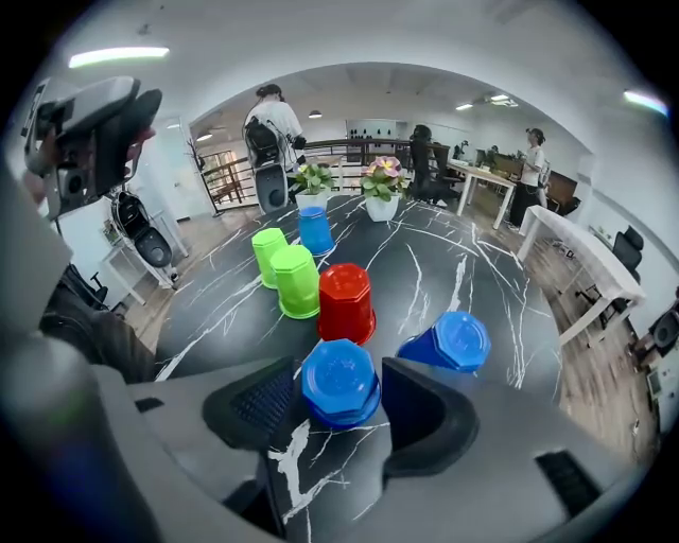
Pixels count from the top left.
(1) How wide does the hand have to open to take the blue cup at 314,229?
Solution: roughly 2.2 inches
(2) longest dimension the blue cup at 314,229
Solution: roughly 3.6 inches
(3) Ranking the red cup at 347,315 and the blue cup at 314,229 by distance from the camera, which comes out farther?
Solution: the blue cup
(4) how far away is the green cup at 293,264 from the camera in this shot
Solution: roughly 6.6 inches
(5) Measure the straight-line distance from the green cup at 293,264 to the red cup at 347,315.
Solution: roughly 3.1 inches
